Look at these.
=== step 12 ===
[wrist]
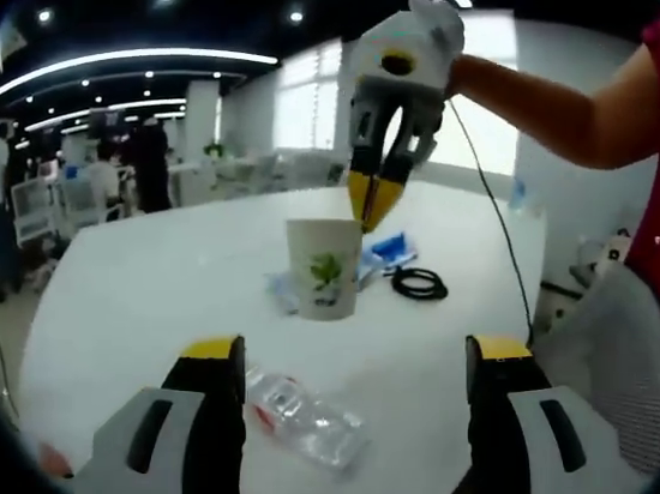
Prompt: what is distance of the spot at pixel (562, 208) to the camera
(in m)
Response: I'd say 1.462m.

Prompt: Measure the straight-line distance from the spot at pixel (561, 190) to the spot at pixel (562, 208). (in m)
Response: They're about 0.156m apart.

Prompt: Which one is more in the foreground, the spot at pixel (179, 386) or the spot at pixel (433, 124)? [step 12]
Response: It's the spot at pixel (179, 386).

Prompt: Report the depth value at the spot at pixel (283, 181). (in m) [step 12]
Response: That's 2.918m.

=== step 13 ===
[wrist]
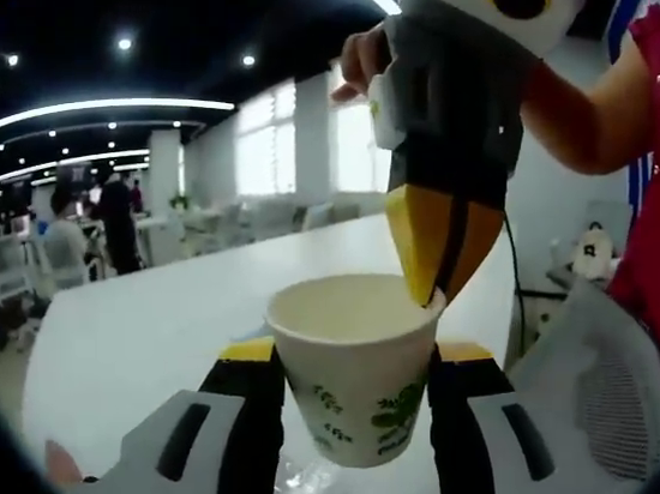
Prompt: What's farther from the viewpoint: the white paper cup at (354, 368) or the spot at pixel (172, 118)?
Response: It's the spot at pixel (172, 118).

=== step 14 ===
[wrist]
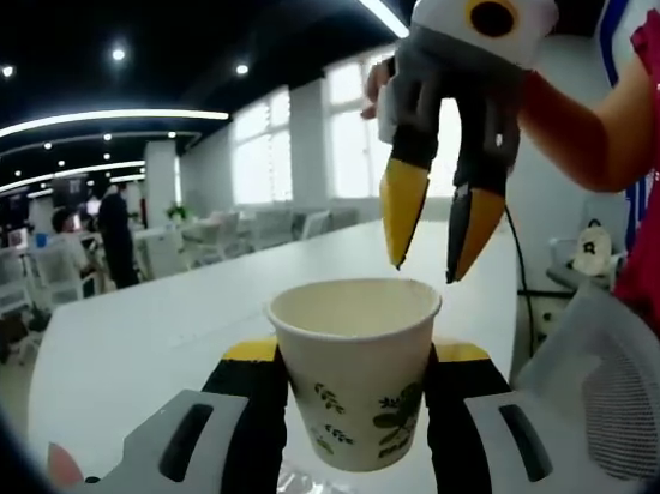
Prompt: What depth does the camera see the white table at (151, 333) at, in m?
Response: Its depth is about 0.493m.

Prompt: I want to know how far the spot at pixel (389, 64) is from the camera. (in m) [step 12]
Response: It's 0.146m away.

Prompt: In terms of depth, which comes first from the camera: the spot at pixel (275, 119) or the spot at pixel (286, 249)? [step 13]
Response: I'd say the spot at pixel (286, 249).

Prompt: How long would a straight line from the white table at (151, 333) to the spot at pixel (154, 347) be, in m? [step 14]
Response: I get 0.074m.

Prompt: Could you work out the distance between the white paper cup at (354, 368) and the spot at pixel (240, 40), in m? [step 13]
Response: About 3.560m.

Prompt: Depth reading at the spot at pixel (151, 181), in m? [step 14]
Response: About 4.449m from the camera.

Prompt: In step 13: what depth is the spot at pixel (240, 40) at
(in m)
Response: Somewhere near 2.239m.

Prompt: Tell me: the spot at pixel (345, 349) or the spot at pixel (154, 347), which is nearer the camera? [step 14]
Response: Going with the spot at pixel (345, 349).

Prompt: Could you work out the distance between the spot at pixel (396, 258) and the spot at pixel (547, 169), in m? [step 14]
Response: Straight line: 2.361m.

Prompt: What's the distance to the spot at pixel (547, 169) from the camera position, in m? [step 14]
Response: About 1.496m.

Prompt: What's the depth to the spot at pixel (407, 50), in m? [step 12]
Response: The spot at pixel (407, 50) sits about 0.131m away.

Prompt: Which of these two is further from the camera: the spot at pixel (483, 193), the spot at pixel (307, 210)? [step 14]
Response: The spot at pixel (307, 210) is the more distant one.

